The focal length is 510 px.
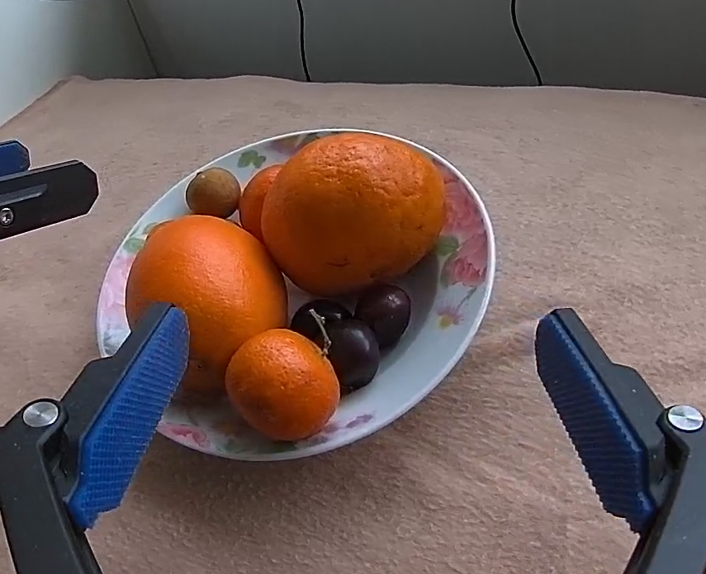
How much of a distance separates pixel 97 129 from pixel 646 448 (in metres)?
0.452

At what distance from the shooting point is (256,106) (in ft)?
1.166

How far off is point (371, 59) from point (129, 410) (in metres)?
0.466

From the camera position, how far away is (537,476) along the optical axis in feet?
0.539

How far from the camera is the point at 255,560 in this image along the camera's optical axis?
163 mm

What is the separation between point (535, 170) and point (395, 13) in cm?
26.2

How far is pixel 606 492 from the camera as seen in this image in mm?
78

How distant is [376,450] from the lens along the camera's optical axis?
0.603 ft

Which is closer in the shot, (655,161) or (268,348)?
(268,348)

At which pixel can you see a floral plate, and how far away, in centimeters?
(466,305), 18.6 centimeters

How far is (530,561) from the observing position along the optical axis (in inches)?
5.71

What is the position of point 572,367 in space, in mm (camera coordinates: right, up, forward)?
(44, -18, 97)

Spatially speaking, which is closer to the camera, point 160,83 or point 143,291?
point 143,291

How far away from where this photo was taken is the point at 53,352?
242 millimetres

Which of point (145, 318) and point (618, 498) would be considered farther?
point (145, 318)

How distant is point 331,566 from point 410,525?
31mm

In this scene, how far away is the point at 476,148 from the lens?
0.281m

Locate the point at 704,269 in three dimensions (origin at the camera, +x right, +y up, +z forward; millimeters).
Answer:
(162, -1, 196)
